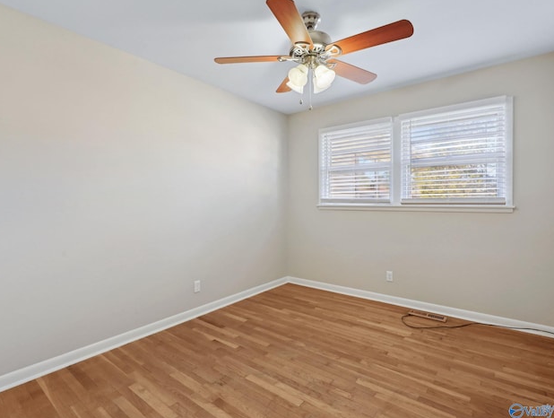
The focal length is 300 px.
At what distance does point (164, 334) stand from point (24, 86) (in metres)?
2.26

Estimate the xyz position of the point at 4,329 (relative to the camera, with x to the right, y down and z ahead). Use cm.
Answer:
(-182, 81, 199)

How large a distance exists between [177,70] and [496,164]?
10.7ft

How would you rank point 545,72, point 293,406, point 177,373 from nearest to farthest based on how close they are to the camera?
point 293,406
point 177,373
point 545,72

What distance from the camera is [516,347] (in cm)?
246

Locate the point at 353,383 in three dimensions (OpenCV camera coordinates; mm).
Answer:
(521, 1182, 2019)

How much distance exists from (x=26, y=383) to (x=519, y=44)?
4.55 meters

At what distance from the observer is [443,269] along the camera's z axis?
126 inches

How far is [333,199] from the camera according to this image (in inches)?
159

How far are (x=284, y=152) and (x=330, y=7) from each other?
8.21 feet

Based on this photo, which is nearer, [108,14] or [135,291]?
[108,14]

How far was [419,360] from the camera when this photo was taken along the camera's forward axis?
2.29 m

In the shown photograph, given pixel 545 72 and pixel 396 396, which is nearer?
pixel 396 396

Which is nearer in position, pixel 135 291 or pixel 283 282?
pixel 135 291

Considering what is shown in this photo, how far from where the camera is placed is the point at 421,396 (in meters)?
1.87

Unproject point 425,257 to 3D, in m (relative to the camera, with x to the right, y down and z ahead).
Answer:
(1.65, 0.54, 3.30)

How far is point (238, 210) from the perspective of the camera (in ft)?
12.1

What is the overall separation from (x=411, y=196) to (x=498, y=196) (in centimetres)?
81

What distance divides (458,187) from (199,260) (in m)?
2.85

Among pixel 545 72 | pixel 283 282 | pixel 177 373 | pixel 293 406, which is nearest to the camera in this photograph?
pixel 293 406

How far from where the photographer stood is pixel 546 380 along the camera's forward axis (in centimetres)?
201

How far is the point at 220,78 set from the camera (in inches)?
123

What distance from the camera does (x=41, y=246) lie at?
7.03 feet
